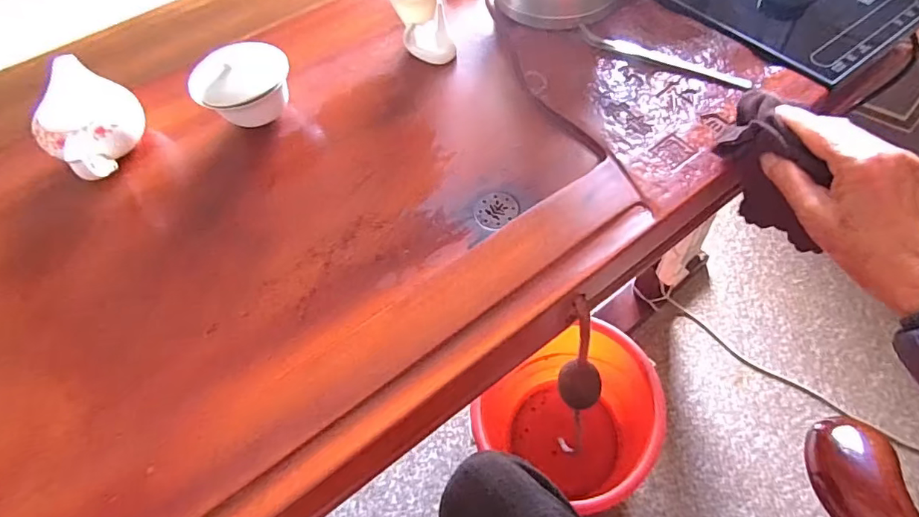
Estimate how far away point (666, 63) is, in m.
0.489
